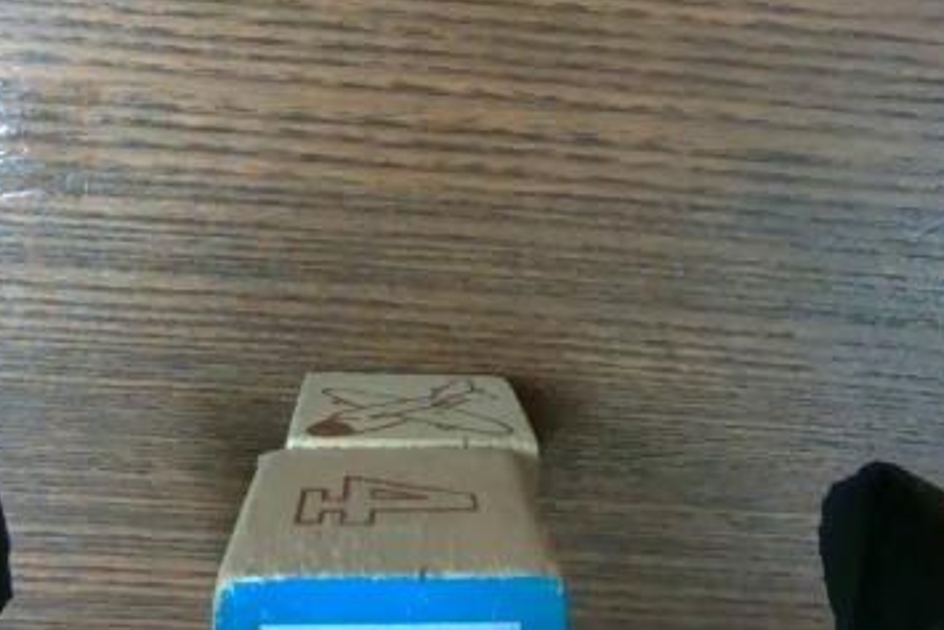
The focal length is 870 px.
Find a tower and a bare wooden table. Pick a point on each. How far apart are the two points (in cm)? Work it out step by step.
Tower: pixel (386, 556), depth ≈ 8.0 cm
Bare wooden table: pixel (429, 43), depth ≈ 12.9 cm
Offset in the image plane ≈ 5.7 cm
Depth offset = 12.9 - 8.0 = 4.9 cm
Total distance = √(offset in the image plane² + depth offset²) = √(5.7² + 4.9²) = 7.5 cm
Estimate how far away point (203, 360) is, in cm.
13.0
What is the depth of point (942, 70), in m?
0.133
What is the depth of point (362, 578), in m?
0.077
